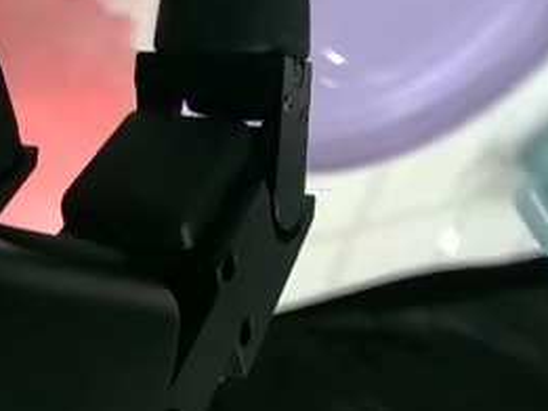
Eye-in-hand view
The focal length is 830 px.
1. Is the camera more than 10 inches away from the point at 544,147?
Yes
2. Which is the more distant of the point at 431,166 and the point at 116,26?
Looks like the point at 431,166.
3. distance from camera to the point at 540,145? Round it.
Close to 20 inches.
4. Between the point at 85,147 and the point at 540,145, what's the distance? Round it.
Looks like 12 inches.
